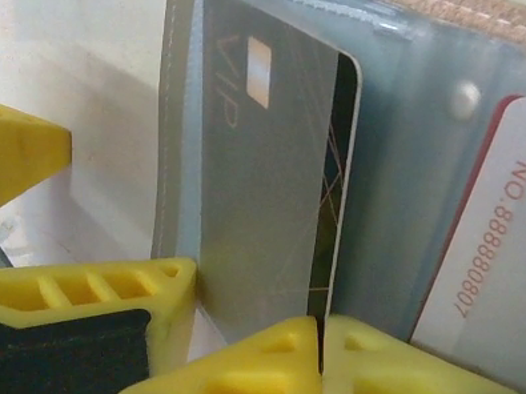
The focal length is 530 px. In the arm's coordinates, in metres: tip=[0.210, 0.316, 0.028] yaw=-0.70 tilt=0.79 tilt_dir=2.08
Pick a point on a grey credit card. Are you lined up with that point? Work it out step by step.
Grey credit card: pixel (282, 91)
Going straight down, the gripper lands at: (355, 324)
Gap right in the image: about -0.018 m
Gap up in the image: about 0.044 m
Image right, in the arm's axes = (cos(yaw), sin(yaw)) = (cos(-0.70), sin(-0.70)) = (0.765, -0.644)
Image up, in the arm's axes = (-sin(yaw), cos(yaw)) = (0.644, 0.765)
Move = gap right * image right + gap up * image up = -0.018 * (0.765, -0.644) + 0.044 * (0.644, 0.765) = (0.015, 0.045) m
New position = tip + move = (0.210, 0.316) + (0.015, 0.045) = (0.225, 0.361) m
Length of the move = sqrt(0.015^2 + 0.045^2) = 0.047 m
Lined up (within 0.02 m)? 0.047 >= 0.02, so no
